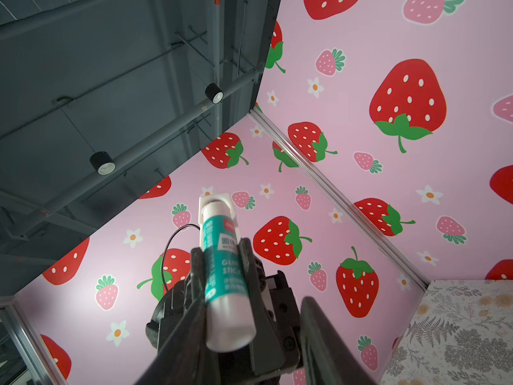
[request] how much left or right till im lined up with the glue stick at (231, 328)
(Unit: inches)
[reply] 0.3 to the left
